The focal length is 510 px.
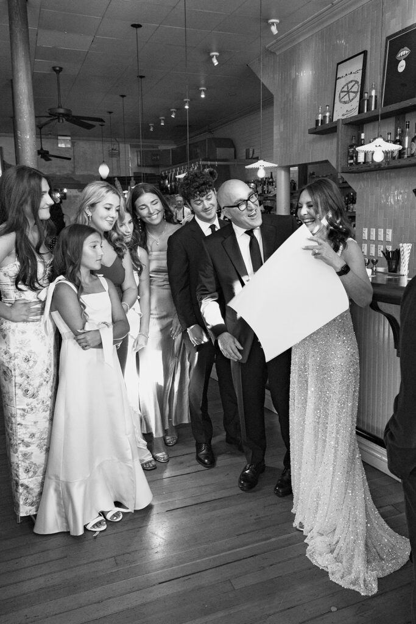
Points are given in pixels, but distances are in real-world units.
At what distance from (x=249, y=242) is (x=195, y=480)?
4.99 ft

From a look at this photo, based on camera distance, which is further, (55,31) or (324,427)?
(55,31)

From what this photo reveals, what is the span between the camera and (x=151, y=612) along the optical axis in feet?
6.81

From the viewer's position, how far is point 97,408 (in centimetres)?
262

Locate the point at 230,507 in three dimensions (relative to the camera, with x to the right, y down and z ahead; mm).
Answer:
(126, 1090, 2857)

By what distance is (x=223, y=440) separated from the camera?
3.79 metres

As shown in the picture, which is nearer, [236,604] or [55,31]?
[236,604]

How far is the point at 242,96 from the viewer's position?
35.2ft

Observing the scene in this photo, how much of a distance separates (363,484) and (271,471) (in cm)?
95

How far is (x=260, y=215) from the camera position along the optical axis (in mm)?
2797

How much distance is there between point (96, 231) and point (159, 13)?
4839mm

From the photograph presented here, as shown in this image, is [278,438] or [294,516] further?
[278,438]

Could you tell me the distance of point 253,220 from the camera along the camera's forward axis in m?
2.76

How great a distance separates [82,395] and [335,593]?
57.2 inches

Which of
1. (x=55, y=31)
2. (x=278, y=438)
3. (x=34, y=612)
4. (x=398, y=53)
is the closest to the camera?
(x=34, y=612)

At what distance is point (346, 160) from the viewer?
244 inches

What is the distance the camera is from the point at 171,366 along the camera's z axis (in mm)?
3736

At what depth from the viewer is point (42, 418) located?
2.68 meters

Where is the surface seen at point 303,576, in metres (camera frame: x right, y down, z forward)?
(0.42, 1.16, 2.25)

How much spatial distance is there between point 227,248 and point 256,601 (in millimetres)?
1713

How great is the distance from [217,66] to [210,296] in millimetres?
6686

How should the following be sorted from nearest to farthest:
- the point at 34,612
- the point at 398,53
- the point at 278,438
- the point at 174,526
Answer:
the point at 34,612 → the point at 174,526 → the point at 278,438 → the point at 398,53

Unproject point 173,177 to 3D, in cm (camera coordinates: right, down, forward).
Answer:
(-67, -260, 990)
